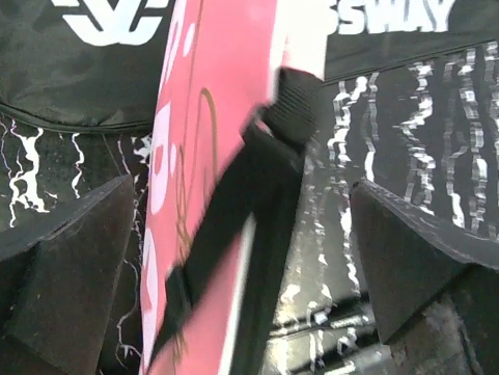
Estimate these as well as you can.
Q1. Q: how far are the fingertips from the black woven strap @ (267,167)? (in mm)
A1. approximately 45mm

